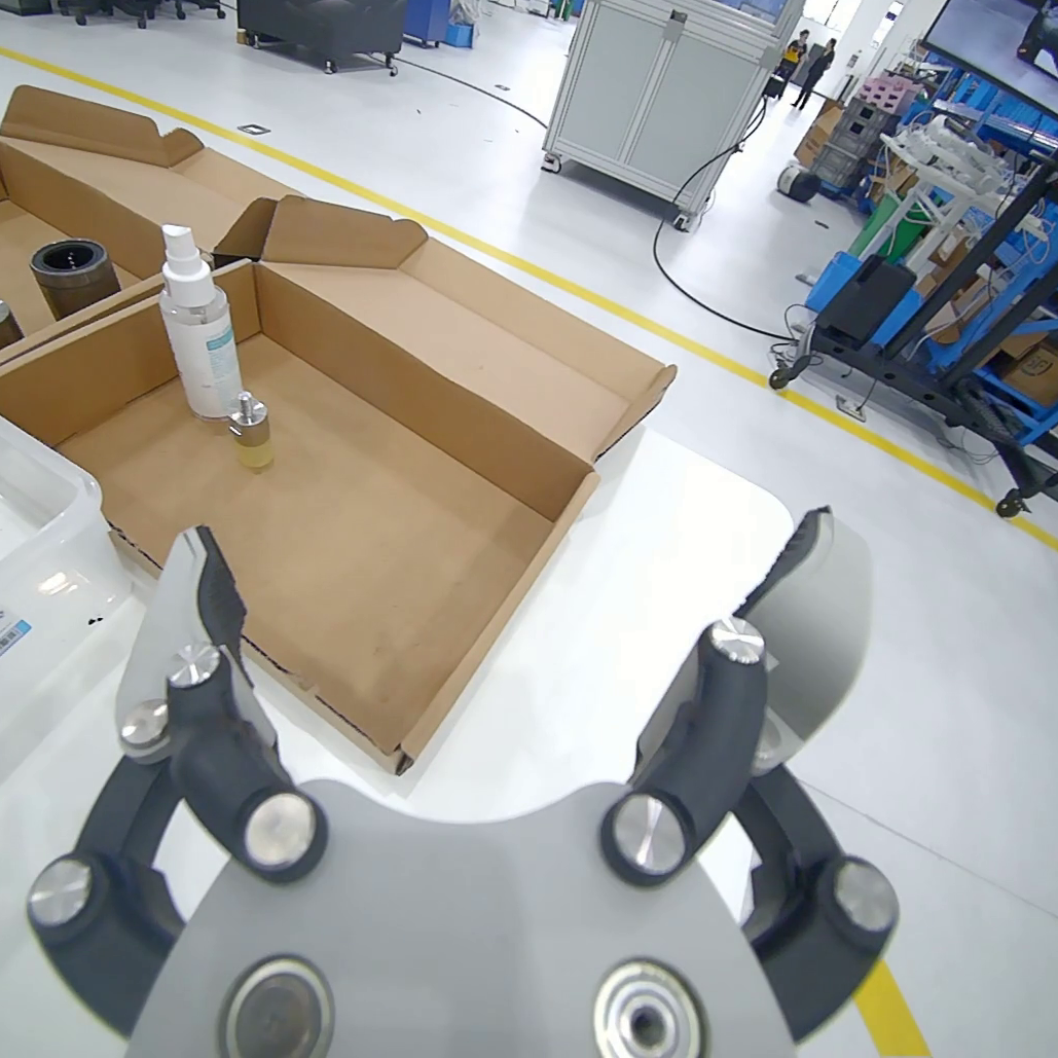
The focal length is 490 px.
Let me know whether the bottle exceeds 7.2 cm in width. Return a boolean. -> False
